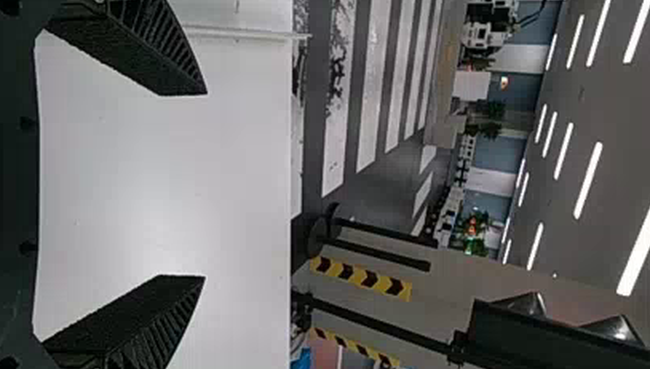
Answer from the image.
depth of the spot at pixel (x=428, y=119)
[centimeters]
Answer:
630.6 cm
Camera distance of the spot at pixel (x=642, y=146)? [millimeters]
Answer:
3790 mm
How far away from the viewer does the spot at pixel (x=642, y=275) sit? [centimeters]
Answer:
317.3 cm
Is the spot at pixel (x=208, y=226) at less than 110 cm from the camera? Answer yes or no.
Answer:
yes
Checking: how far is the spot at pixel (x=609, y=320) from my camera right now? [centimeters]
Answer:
155.3 cm
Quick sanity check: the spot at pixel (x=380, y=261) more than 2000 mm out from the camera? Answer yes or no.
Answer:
yes
